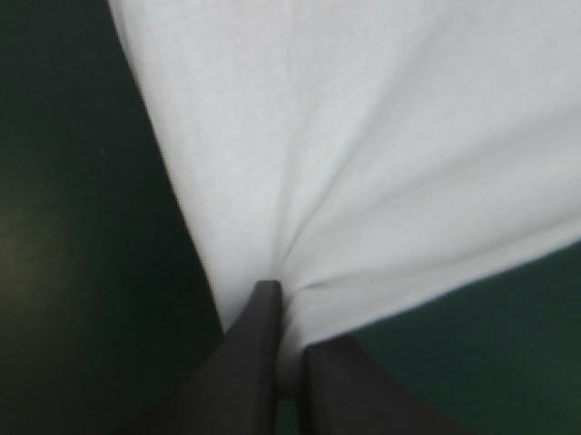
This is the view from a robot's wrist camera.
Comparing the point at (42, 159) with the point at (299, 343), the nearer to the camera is the point at (299, 343).
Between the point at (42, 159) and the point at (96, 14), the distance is 4.8 cm.
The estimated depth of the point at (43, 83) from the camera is 13.9 cm.
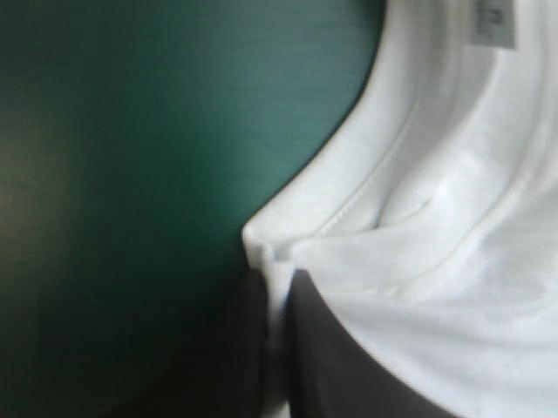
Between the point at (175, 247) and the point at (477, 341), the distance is 10.0 cm.
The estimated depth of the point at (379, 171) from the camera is 13.2 cm.
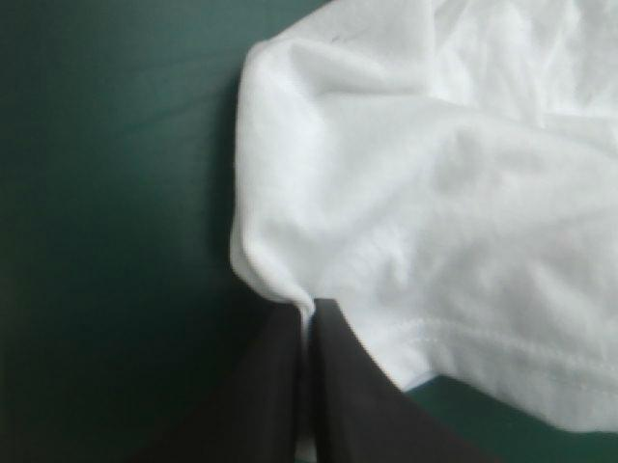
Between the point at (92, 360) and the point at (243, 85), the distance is 8.3 cm.
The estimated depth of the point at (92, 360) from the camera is 12.5 cm.
